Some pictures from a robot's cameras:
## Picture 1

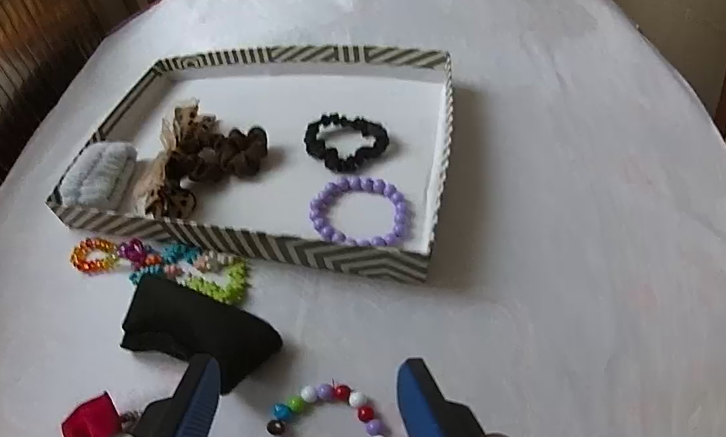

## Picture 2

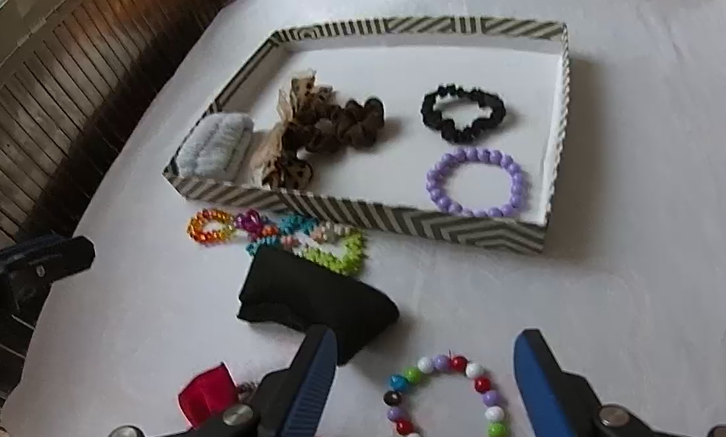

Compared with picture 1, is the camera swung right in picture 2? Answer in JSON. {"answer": "no"}
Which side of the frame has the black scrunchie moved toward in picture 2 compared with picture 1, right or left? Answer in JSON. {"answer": "right"}
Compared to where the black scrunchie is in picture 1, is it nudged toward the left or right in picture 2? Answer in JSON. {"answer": "right"}
